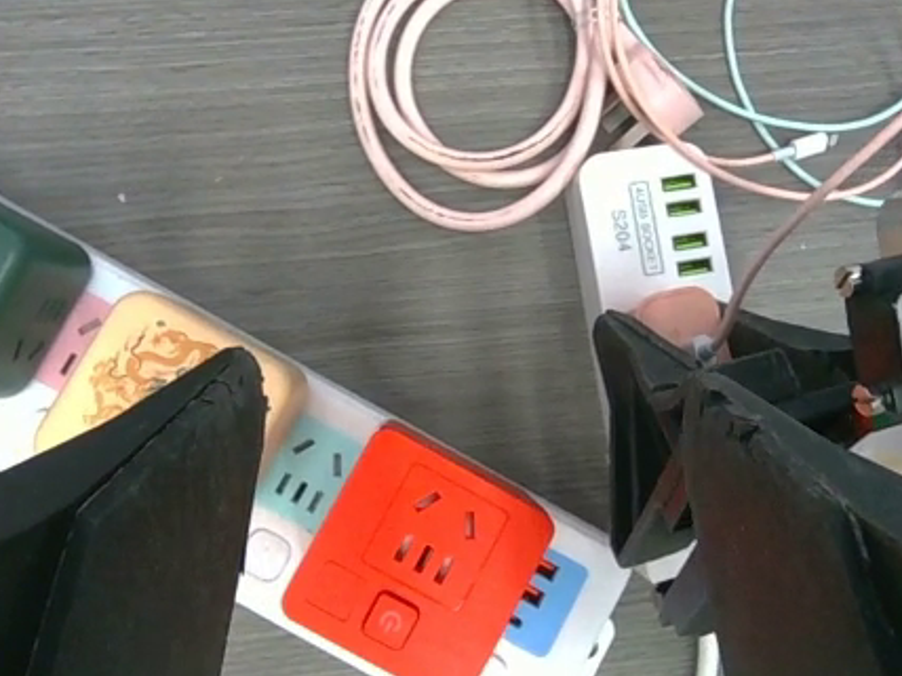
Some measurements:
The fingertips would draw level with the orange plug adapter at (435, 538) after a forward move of 2.7 centimetres.
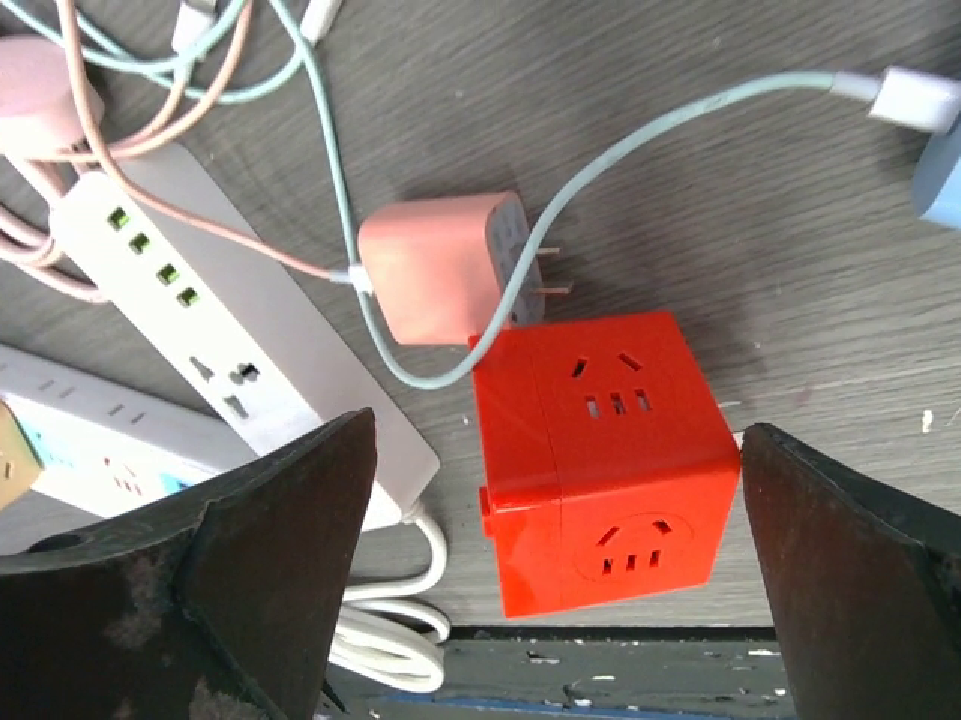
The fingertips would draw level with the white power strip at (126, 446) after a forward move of 7.5 centimetres.
